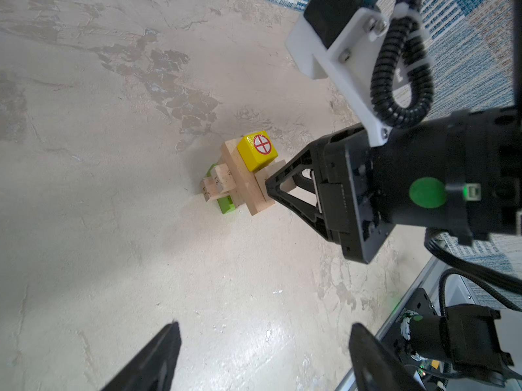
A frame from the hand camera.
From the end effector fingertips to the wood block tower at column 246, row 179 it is 0.138 meters.
